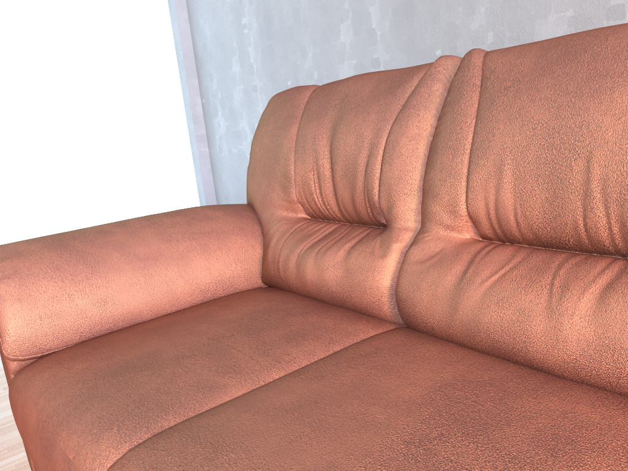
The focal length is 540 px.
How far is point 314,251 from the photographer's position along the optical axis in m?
1.25

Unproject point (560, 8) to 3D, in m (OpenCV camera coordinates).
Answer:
(0.82, -0.75, 1.81)

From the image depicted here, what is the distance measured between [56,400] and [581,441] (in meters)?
0.83

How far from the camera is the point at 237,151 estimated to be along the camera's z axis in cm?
365

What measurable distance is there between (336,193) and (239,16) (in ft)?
7.81

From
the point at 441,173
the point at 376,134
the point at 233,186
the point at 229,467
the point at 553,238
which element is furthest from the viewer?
the point at 233,186

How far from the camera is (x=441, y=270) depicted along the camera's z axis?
3.19 ft

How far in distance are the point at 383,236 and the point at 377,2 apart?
165cm

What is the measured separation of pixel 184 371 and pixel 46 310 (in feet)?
1.40

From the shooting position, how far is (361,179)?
3.99 feet

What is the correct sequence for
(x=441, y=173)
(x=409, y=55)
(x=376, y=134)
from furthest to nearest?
(x=409, y=55), (x=376, y=134), (x=441, y=173)

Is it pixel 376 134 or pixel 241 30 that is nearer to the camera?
pixel 376 134

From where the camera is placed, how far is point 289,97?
60.7 inches

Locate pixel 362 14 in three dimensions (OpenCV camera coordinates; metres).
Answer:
(0.22, -1.02, 2.50)

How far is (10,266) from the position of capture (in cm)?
120

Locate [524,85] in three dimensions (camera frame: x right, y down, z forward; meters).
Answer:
(0.36, -0.26, 0.93)

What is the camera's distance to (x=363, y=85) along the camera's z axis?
4.30 ft

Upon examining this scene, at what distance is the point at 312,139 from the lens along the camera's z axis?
1.35 meters

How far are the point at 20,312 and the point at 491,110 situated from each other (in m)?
1.03

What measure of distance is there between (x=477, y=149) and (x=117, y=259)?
2.84 feet

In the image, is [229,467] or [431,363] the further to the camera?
[431,363]

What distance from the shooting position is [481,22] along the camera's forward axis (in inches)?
80.5

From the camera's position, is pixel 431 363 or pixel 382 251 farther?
pixel 382 251
